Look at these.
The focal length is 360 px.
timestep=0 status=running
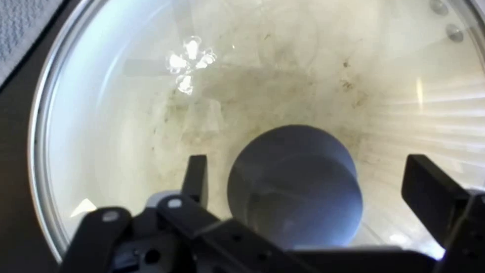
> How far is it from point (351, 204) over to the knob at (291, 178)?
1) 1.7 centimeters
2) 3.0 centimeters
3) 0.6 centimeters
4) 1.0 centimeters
2) 3.0 centimeters
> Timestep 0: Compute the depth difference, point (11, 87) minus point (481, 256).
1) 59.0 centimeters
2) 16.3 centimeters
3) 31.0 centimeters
2) 16.3 centimeters
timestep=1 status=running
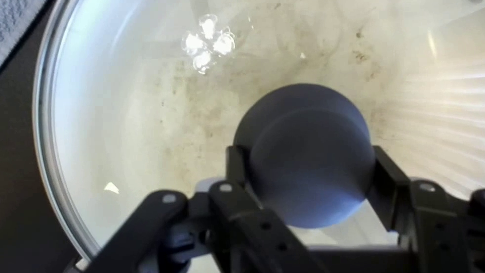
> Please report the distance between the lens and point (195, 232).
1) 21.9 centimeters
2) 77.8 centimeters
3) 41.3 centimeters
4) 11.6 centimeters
4) 11.6 centimeters
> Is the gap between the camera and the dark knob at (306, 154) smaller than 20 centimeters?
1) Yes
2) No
1) Yes
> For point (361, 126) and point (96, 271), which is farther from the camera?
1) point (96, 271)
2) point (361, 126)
2) point (361, 126)
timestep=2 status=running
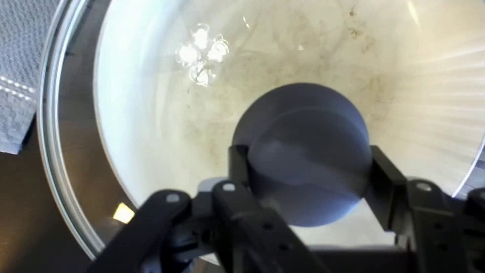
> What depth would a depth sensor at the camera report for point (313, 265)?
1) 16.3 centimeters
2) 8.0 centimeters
2) 8.0 centimeters
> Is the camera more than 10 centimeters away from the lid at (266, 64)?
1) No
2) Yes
2) Yes
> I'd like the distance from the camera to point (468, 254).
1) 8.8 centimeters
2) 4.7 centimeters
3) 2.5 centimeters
1) 8.8 centimeters
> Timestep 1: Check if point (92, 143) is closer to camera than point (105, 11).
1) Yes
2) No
2) No
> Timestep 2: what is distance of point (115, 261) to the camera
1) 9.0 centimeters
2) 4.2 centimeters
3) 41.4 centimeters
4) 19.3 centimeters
1) 9.0 centimeters
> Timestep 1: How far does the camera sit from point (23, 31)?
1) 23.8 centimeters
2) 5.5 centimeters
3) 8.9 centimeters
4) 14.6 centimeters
1) 23.8 centimeters
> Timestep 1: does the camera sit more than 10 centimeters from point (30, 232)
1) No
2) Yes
2) Yes
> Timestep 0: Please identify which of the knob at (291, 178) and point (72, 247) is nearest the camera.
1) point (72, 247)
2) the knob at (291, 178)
1) point (72, 247)
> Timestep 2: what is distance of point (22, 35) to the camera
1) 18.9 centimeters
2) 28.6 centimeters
2) 28.6 centimeters
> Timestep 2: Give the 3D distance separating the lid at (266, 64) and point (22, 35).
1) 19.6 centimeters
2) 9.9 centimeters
1) 19.6 centimeters
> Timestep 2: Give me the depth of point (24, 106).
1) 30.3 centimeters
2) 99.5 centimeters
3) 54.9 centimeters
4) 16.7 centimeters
1) 30.3 centimeters
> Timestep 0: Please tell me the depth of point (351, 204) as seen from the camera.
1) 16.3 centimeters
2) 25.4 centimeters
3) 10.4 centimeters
1) 16.3 centimeters
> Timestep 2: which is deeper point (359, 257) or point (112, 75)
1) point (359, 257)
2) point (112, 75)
2) point (112, 75)
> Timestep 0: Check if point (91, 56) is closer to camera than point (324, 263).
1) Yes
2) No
2) No
